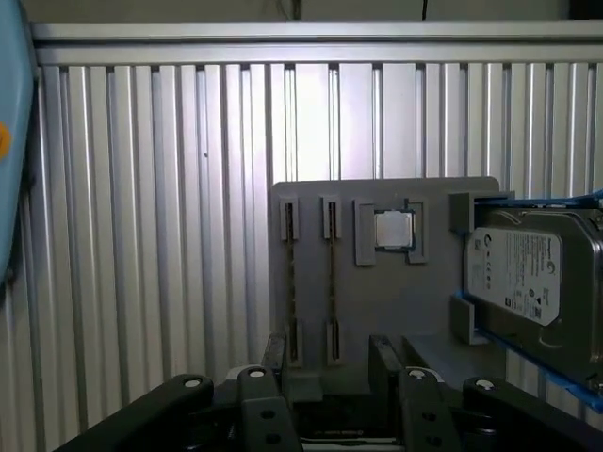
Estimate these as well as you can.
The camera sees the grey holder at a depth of 13in.
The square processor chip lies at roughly 13in from the camera.
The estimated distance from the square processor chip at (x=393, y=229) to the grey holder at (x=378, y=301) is 3in.
